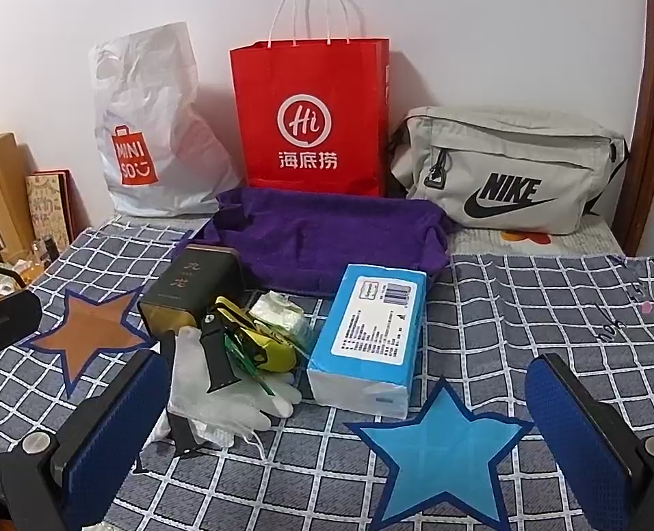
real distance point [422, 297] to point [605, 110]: 54.6cm
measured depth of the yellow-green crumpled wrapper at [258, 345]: 37.6cm
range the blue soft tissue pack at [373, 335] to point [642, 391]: 30.2cm
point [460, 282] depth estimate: 52.4cm
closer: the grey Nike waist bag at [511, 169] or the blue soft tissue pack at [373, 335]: the blue soft tissue pack
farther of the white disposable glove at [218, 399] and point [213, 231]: point [213, 231]
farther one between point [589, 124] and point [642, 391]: point [589, 124]
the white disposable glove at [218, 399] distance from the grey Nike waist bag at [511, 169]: 50.4cm
